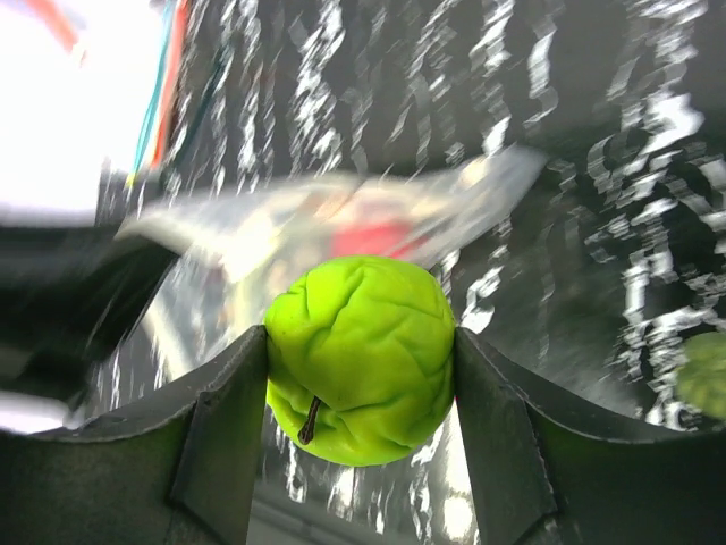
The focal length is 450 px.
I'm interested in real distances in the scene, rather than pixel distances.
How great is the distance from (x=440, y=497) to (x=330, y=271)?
318 millimetres

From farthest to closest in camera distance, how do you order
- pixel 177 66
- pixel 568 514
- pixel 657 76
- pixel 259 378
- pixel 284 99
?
pixel 177 66, pixel 284 99, pixel 657 76, pixel 259 378, pixel 568 514

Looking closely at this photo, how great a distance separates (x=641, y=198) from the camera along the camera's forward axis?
314 mm

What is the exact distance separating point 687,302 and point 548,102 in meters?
0.182

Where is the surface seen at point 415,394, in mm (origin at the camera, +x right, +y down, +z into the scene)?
(14, 34, 129)

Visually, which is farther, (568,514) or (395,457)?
(395,457)

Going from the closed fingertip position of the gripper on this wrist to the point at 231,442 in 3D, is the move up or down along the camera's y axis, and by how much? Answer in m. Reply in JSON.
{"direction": "down", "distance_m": 0.018}

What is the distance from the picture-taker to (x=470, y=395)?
0.123 m

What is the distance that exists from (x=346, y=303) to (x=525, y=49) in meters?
0.339

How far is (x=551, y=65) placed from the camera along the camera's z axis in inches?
14.02

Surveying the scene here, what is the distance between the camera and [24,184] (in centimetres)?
73.2

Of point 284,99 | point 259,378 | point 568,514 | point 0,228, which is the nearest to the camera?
point 568,514

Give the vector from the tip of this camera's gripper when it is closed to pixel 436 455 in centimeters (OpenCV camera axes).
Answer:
(6.2, 13.7, 23.9)

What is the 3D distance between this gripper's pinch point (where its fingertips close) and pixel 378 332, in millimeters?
22

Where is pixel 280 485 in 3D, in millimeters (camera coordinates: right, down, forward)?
(-96, 229, 488)

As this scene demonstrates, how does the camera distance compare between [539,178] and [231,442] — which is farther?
[539,178]

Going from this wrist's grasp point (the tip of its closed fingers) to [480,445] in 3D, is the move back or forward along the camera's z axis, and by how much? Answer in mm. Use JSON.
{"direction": "back", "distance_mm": 37}

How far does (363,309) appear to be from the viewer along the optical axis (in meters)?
0.130

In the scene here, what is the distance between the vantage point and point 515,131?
1.210 ft

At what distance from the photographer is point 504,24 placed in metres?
0.381

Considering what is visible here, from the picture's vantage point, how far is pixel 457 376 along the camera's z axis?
5.47 inches

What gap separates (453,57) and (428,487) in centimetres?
39.0

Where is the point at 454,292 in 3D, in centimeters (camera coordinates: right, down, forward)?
(7.6, 1.3, 39.0)

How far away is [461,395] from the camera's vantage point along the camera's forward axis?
13.4 cm

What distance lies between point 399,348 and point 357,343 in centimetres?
1.2
